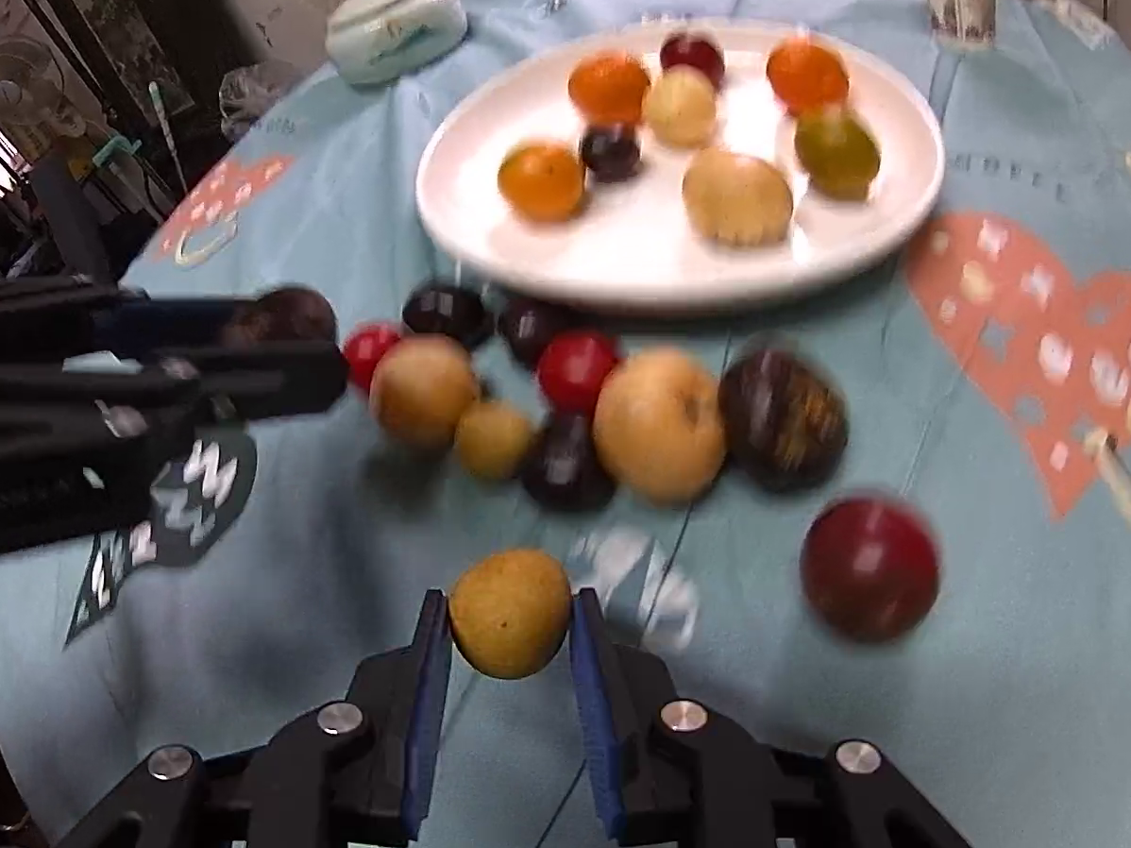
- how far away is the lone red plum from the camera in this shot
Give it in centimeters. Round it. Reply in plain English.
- 12cm from the camera.
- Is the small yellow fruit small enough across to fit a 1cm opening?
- no
